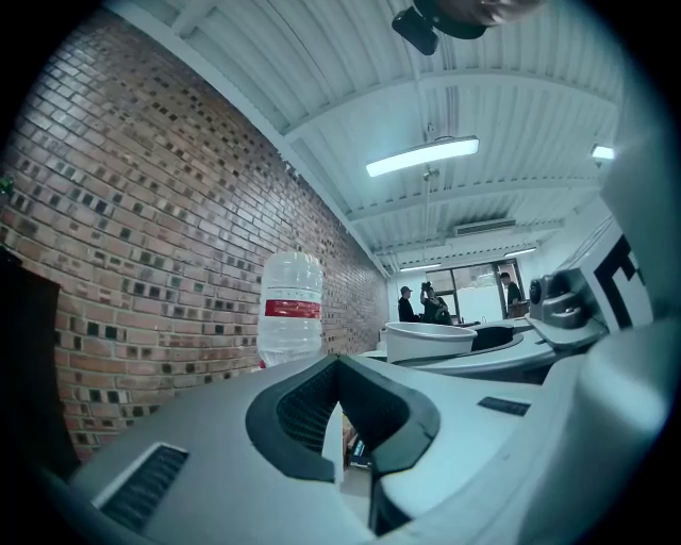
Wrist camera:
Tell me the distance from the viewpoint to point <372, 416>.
6 cm
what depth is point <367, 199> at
250 cm
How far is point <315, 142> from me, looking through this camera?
156 cm
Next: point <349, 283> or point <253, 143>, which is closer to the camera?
point <253, 143>
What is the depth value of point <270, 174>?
111 cm
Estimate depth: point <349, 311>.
212 cm
